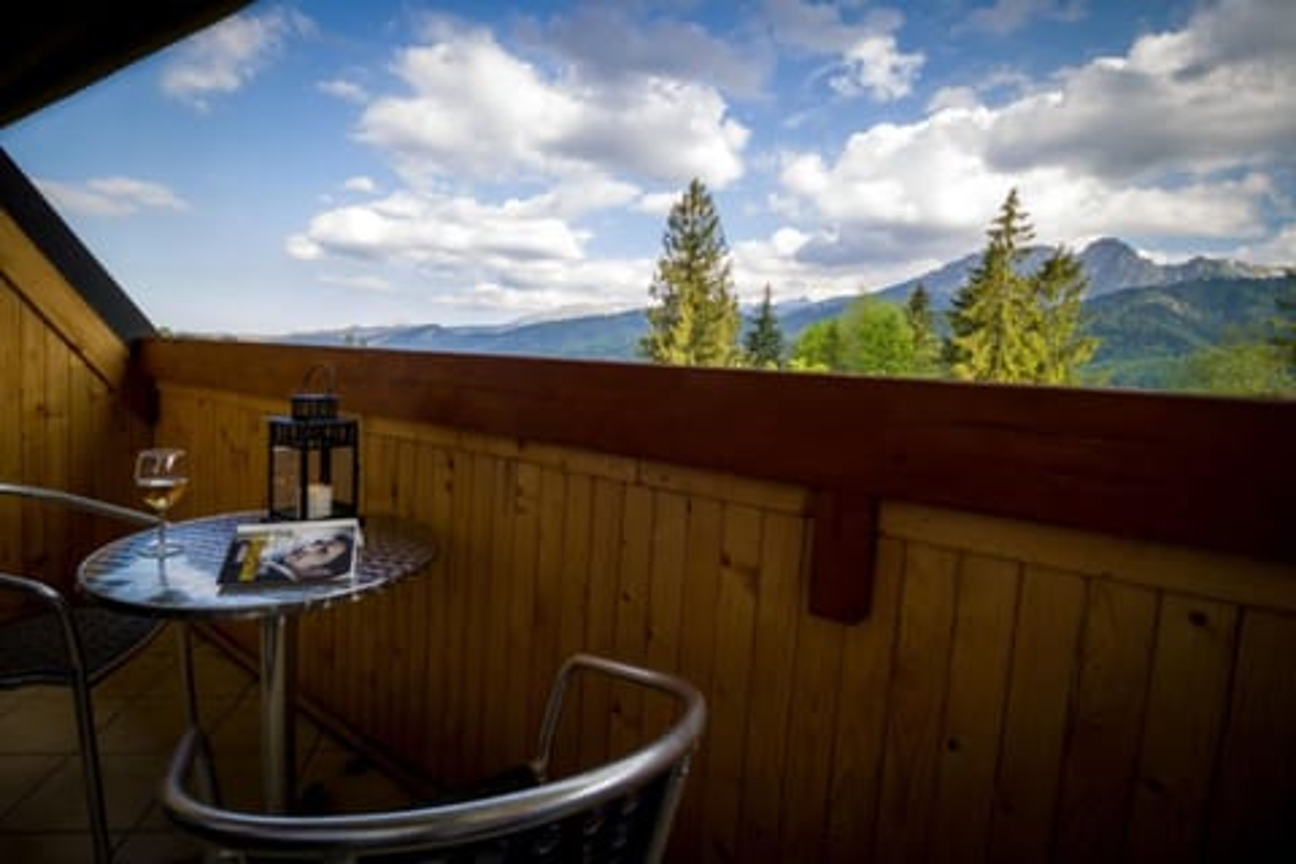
[INFO] the black metal lantern @ x=311, y=457 measured width: 0.16 m
[INFO] the wine glass span across: 0.08 m
[INFO] longer object the black metal lantern @ x=311, y=457 vs the wine glass: the black metal lantern
